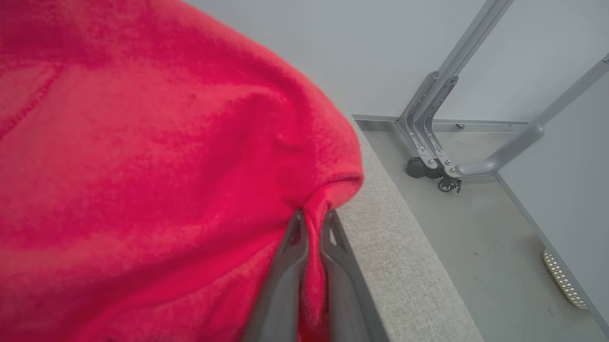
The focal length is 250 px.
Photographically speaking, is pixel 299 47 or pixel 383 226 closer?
pixel 383 226

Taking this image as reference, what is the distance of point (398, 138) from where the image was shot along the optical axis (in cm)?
80.9

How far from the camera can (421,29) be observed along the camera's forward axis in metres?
0.58

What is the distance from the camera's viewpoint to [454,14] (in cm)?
57.6

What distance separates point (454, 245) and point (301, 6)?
63.1 centimetres

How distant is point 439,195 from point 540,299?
34.5cm

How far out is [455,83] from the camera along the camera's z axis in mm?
723

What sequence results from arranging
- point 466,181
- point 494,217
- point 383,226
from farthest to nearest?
point 466,181 > point 494,217 > point 383,226

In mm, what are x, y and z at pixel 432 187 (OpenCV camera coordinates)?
(369, 47, 705)

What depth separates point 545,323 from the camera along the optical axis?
512 mm

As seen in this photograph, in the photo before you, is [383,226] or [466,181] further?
[466,181]

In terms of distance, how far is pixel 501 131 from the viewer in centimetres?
103.0

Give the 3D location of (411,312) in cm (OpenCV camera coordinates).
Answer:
(5.7, 7.5, 12.4)

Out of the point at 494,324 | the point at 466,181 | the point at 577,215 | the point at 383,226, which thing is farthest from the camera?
the point at 466,181

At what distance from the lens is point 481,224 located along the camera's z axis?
2.164ft

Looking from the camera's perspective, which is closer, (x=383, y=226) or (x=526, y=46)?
(x=383, y=226)

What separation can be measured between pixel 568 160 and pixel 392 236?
0.69 metres

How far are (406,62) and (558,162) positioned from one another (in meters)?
0.44

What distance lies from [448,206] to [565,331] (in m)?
0.39

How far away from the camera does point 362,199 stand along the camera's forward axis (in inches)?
6.79

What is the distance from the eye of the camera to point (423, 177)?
72.1 cm

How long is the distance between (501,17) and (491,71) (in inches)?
7.09

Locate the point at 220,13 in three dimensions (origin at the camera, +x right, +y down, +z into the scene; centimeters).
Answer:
(-14.9, -28.0, 46.1)
